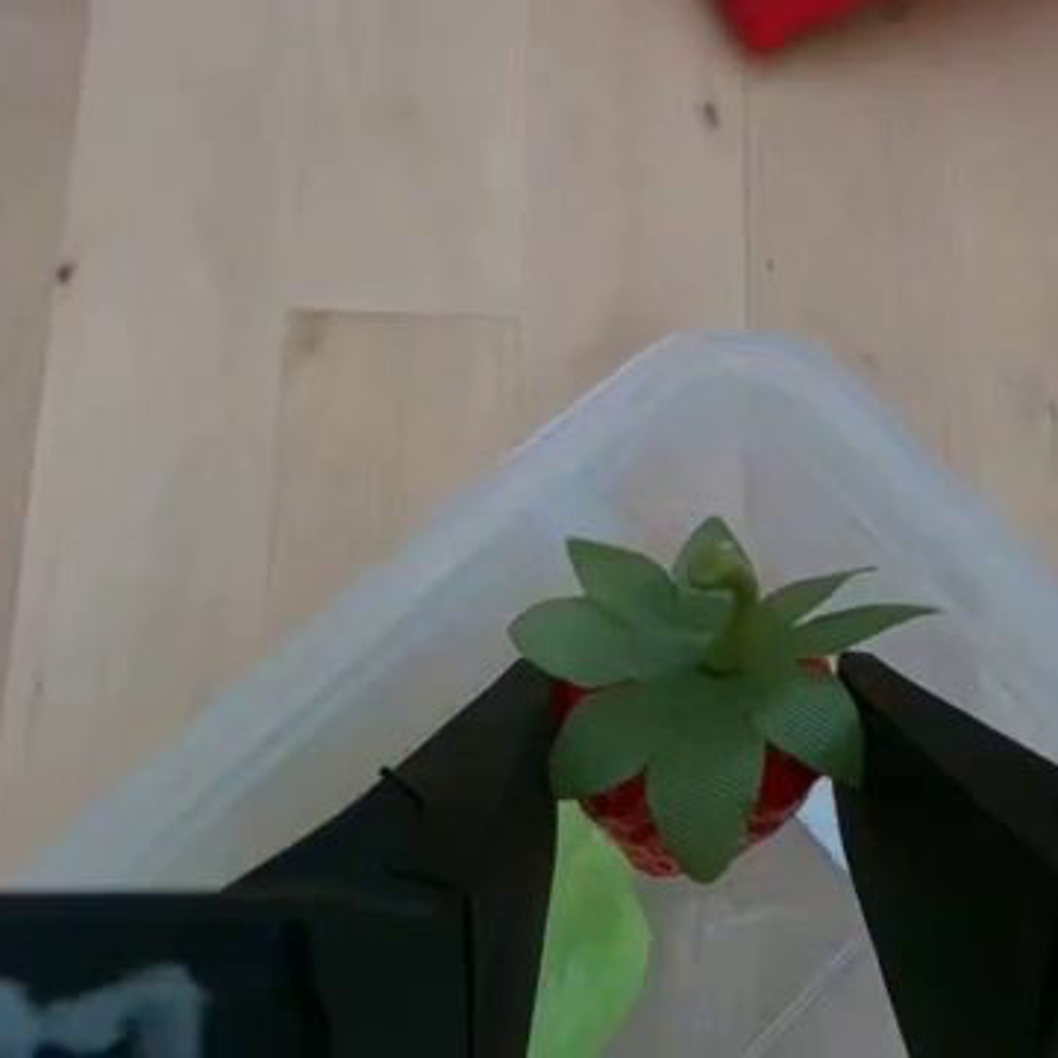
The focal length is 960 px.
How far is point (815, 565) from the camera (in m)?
0.190
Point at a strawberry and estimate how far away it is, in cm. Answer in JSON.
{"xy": [683, 733], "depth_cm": 9.1}
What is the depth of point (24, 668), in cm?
17.6
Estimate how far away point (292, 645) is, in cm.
18.0
